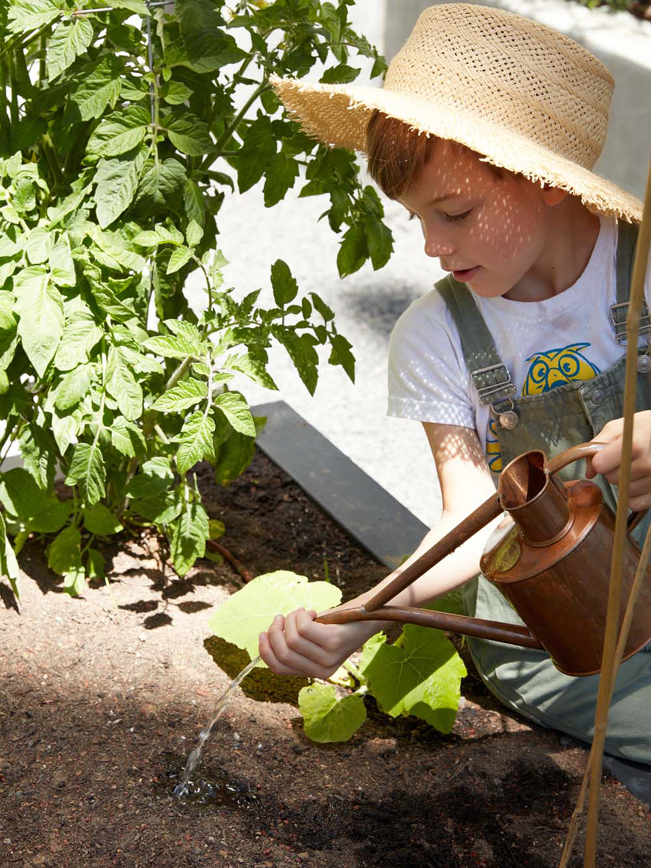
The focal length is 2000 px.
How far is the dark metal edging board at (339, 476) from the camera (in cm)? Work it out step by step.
Edges: (251, 409), (413, 551)
Actual span ≈ 26.6 cm
Span in the image = √((413 − 251)² + (551 − 409)²) = 215 px
Distance from the camera = focal length × actual span / span in the image = 2000 × 26.6 / 215 = 247.4 cm
